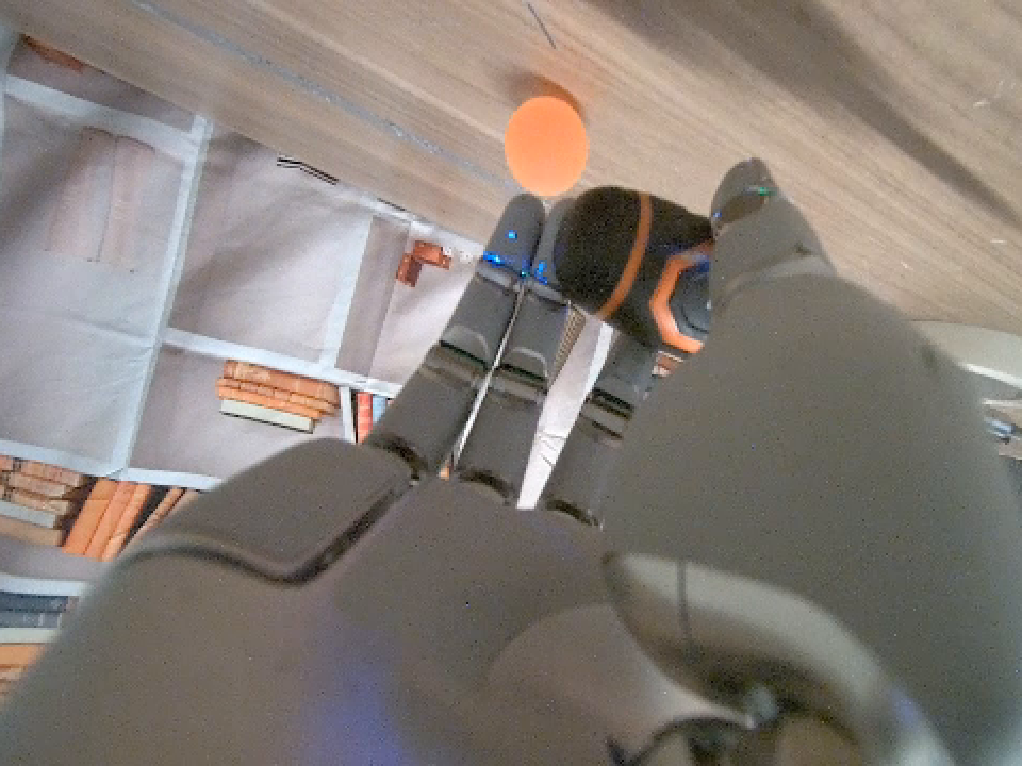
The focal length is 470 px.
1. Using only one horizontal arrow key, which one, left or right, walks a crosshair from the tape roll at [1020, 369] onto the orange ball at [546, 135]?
left
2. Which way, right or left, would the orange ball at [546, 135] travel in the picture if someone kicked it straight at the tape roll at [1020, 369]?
right
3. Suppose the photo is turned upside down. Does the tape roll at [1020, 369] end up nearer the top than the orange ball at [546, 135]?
yes
